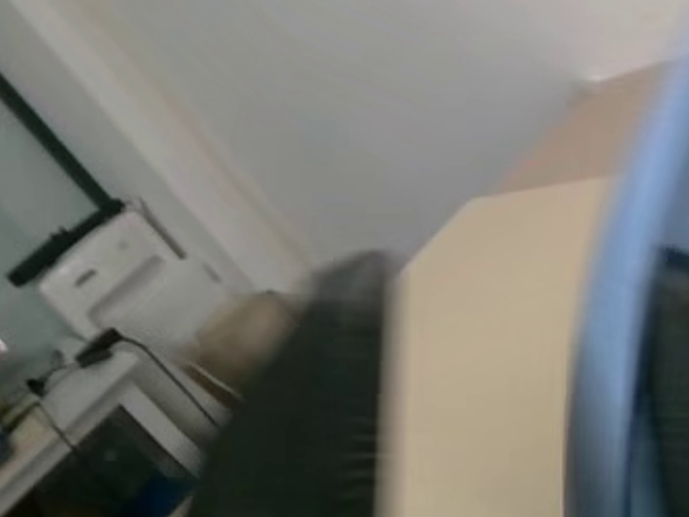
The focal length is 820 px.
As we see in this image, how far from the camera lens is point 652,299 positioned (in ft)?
0.277

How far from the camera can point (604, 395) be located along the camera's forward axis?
0.082 metres

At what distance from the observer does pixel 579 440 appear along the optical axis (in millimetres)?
82

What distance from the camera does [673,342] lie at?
7.7cm

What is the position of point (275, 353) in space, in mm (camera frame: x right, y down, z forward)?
(-6, 9, 80)

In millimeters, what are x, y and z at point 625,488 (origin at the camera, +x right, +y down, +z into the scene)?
(27, 22, 78)

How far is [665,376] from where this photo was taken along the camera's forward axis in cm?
7.6

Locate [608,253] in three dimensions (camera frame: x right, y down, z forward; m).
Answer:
(0.029, -0.001, 0.087)

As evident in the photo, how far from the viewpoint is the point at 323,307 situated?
0.263 ft

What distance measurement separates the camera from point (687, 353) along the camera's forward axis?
75mm

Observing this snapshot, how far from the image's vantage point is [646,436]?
3.14 inches

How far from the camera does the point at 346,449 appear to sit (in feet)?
0.220
